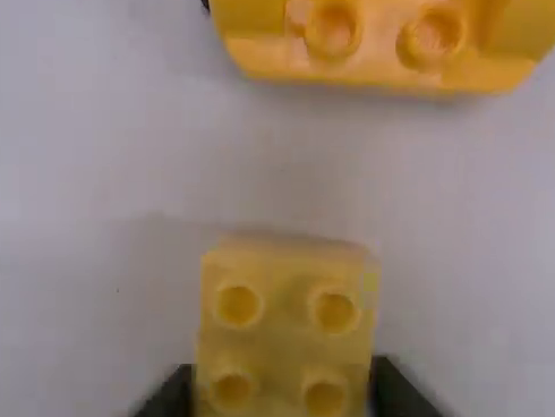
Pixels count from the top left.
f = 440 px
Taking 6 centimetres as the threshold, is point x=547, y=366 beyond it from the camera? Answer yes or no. Yes.
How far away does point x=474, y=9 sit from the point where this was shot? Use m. Roughly 0.070 metres.
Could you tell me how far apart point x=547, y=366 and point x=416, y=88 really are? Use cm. Roughly 6.9 centimetres.
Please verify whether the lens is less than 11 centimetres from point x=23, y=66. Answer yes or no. Yes.
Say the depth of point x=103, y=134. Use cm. Roughly 9.3 centimetres.
